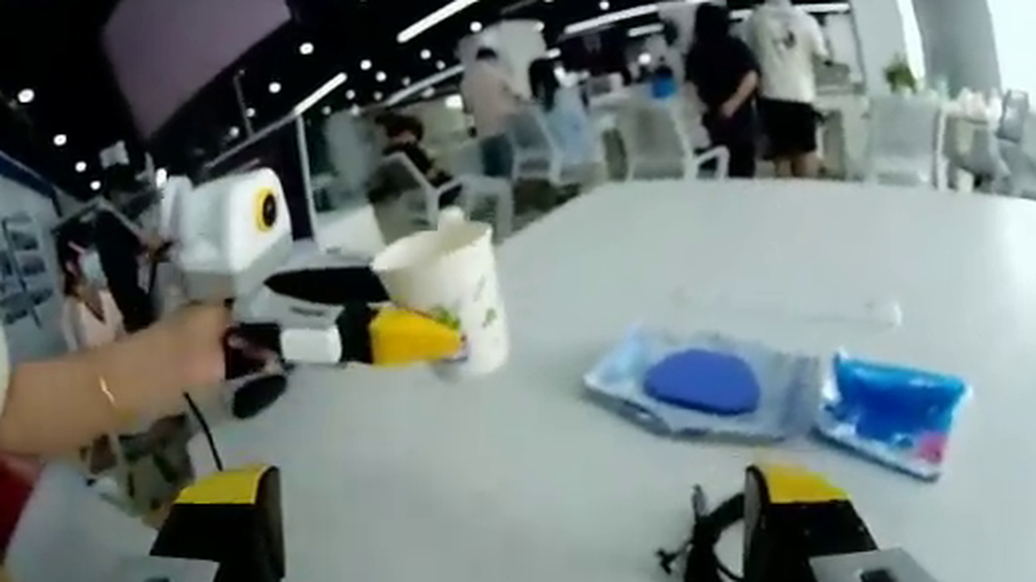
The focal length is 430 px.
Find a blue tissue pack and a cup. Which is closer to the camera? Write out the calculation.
Blue tissue pack: pixel (683, 384), depth ~ 35.3 cm
Cup: pixel (436, 273), depth ~ 21.7 cm
Depths: 21.7 < 35.3
Closer: cup
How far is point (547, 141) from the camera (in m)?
2.707
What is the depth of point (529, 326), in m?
0.558
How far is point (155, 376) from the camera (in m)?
0.206
